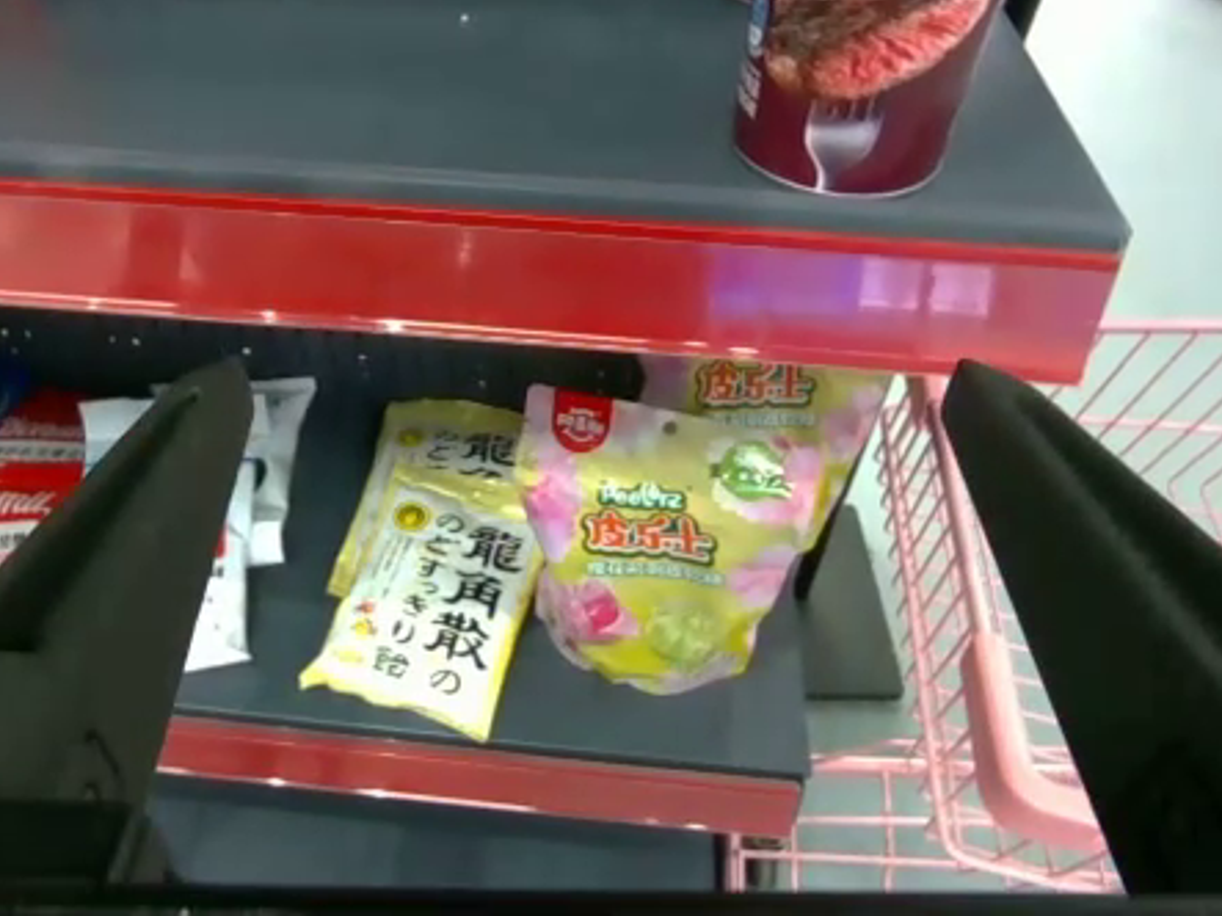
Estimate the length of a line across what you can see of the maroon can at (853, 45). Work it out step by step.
True size ≈ 5.9 cm
Edge pixels: (752, 27), (972, 66)
Apparent size = √((972 - 752)² + (66 - 27)²) = 223 px
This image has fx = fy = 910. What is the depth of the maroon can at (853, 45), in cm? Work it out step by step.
Distance from the camera = focal length × true size / apparent size = 910 × 5.9 / 223 = 24.1 cm
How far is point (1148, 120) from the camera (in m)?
2.242
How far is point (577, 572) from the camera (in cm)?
56.2
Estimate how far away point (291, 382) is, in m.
0.762
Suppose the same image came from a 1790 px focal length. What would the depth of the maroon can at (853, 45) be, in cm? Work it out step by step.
Distance from the camera = focal length × true size / apparent size = 1790 × 5.9 / 223 = 47.4 cm
